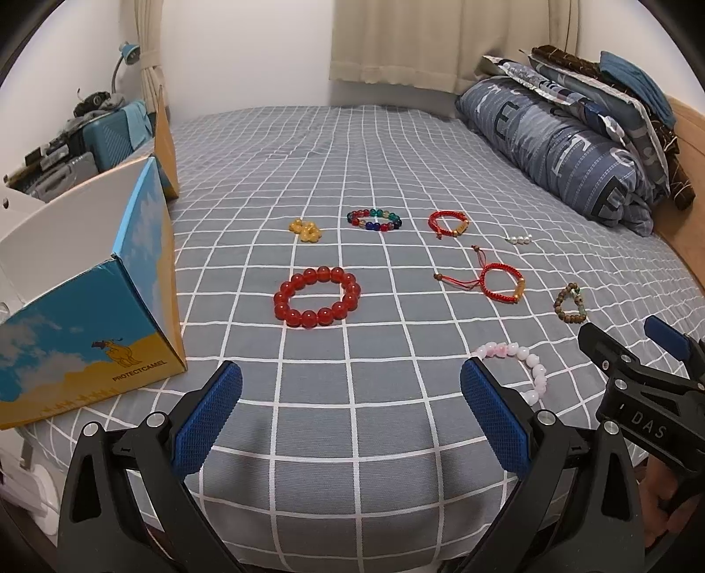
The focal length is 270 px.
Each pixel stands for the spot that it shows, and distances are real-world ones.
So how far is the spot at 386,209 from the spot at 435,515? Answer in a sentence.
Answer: The distance is about 369 millimeters.
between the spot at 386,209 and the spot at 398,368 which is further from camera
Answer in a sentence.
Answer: The spot at 386,209 is more distant.
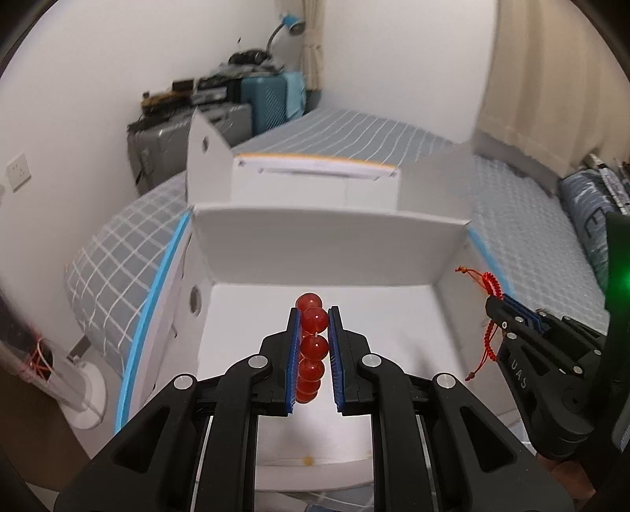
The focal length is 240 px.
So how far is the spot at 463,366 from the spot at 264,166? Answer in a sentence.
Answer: The distance is about 472 millimeters.
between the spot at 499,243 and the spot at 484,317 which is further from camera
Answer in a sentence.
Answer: The spot at 499,243 is more distant.
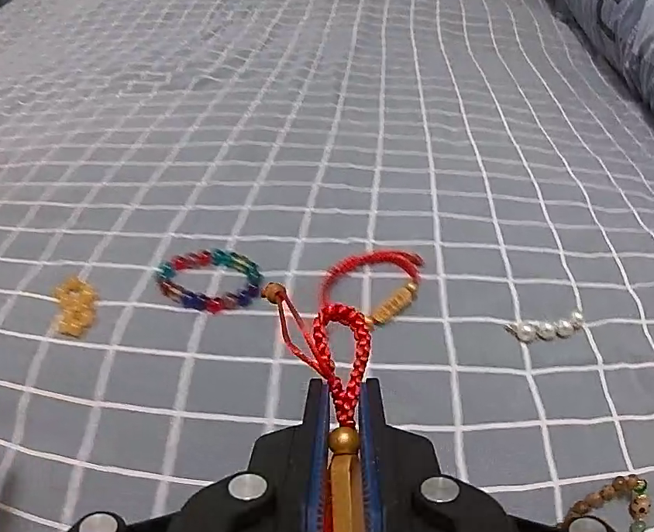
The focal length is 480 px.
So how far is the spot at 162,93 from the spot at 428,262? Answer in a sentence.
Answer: The distance is about 438 millimeters.
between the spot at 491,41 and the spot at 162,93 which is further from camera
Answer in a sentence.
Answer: The spot at 491,41 is more distant.
